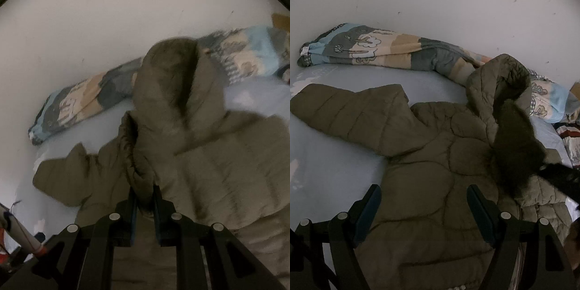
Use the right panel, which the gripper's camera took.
[INFO] the rolled patchwork quilt at (383, 48) camera range: 0.473 metres
[INFO] the surface at (347, 199) depth from viewpoint: 0.193 metres
[INFO] the pale blue bedsheet at (316, 161) observed depth: 0.212 metres
[INFO] which nearer the olive quilted hooded jacket at (437, 169) or the surface at (341, 90): the olive quilted hooded jacket at (437, 169)
[INFO] front-most of the surface at (476, 165), the surface at (424, 117): the surface at (476, 165)
[INFO] Distance (the pale blue bedsheet at (316, 161), the olive quilted hooded jacket at (437, 169)): 0.239 metres
[INFO] the surface at (525, 223) range from camera: 0.067 metres
[INFO] the surface at (505, 134) → the rolled patchwork quilt at (383, 48) length: 0.559 metres
